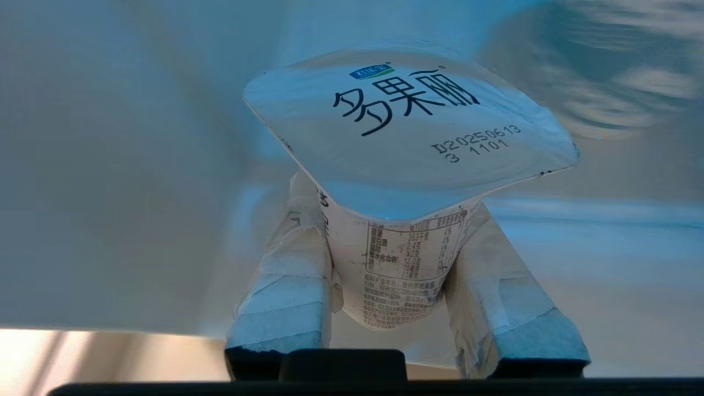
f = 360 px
What's the z-distance of the surface at (675, 247) from the camera? Roughly is fine. Answer in a sentence. Answer: It's about 13 cm away.
Is the surface at (642, 367) in excess of 6.1 cm from the lens? Reply YES or NO. Answer: YES.
Can you tell how far the surface at (87, 358) is from the camera? Roughly is fine. Answer in a sentence. Answer: The camera is 18 cm from the surface at (87, 358).
What depth does the camera see the surface at (456, 35) at? Roughly is fine. Tell me briefly. Answer: Approximately 17 cm.
depth of the surface at (80, 359)
Roughly is fine. Answer in a sentence. Answer: It's roughly 18 cm from the lens.
